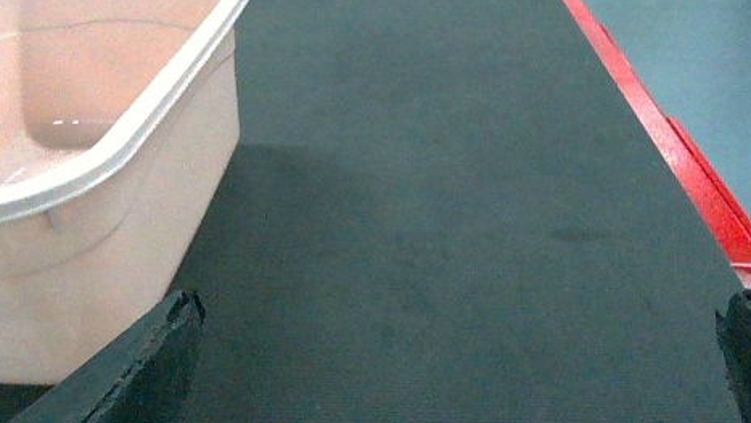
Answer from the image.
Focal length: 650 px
[INFO] end effector lateral offset to the box at pixel (36, 248) (centimeters; count right as positive): -16.4
[INFO] the box at pixel (36, 248) depth (from camera) (centimeters): 27.1
